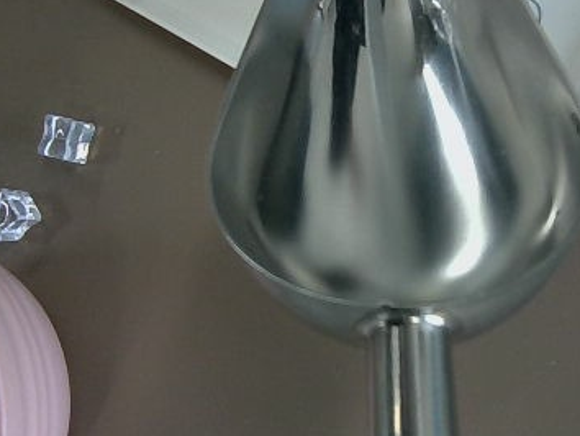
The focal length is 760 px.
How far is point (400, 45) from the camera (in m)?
0.159
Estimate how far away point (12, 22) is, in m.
0.467
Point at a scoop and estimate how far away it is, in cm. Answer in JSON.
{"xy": [405, 153], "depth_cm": 15.0}
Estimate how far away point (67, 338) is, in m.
0.433
